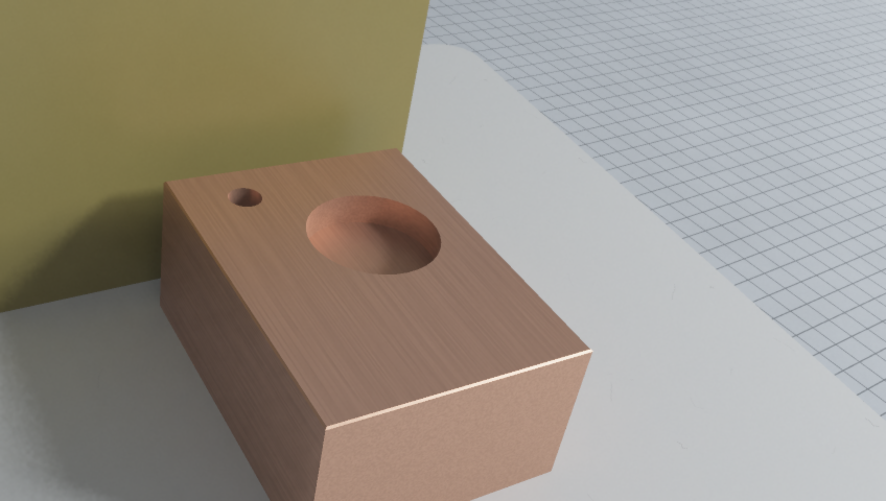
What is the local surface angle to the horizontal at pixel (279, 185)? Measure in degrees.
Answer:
Around 0°
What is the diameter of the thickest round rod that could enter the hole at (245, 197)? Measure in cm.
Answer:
Around 1cm
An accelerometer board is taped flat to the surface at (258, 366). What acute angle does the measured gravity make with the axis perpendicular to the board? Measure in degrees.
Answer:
Around 90°
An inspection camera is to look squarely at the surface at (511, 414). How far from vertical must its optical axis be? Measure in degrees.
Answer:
Around 90°
